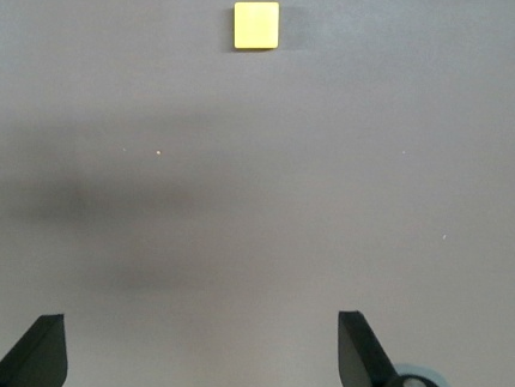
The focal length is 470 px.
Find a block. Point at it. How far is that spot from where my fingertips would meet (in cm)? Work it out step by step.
Where the fingertips would meet: at (202, 321), depth ≈ 16.4 cm
Block: at (256, 25), depth ≈ 52.4 cm
Ahead = object depth - fingertip depth = 52.4 - 16.4 = 36.0 cm
Right of the fingertips ≈ 3.8 cm
Down from the fingertips ≈ -20.3 cm
Distance = sqrt(ahead^2 + right^2 + down^2) = sqrt(36.0^2 + 3.8^2 + (-20.3)^2) = 41.5 cm
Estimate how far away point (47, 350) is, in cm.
14.1
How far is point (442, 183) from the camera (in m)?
0.594
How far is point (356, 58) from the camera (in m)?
0.566
